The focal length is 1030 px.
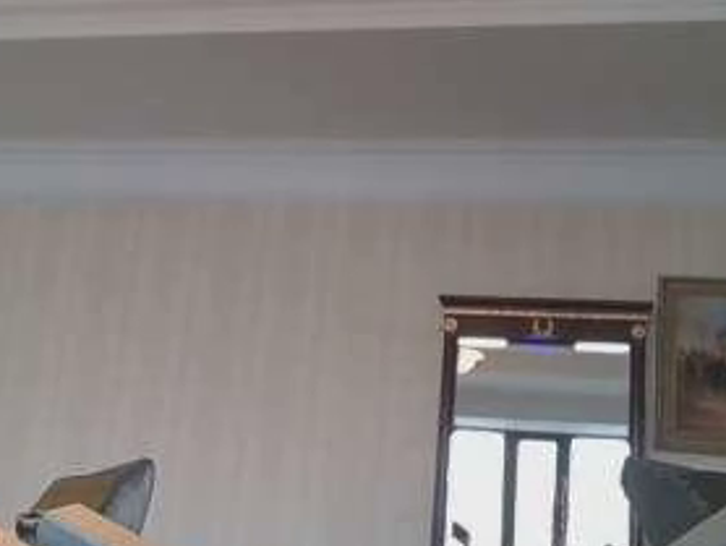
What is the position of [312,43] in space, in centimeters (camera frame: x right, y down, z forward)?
(-15.5, -69.3, 308.4)

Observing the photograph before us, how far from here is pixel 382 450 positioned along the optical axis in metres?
3.608

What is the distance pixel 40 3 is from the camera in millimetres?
3167

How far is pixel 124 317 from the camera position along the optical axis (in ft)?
12.859

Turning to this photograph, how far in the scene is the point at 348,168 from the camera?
3856 millimetres

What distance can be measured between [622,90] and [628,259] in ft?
2.090

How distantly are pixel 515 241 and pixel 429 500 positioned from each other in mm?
948

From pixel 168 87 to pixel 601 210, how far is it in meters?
1.558

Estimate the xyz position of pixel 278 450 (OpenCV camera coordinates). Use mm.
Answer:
(-304, 630, 3684)

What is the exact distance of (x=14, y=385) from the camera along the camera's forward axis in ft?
12.930

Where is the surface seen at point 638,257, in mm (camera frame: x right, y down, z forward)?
(945, -56, 3571)

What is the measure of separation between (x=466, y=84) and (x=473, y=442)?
1.209 metres

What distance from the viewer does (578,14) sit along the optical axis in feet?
9.337

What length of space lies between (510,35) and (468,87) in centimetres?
36.6

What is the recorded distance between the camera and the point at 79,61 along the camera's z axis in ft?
10.908

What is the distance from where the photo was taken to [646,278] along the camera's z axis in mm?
3552

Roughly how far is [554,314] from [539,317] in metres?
0.055

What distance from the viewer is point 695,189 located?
11.722 ft
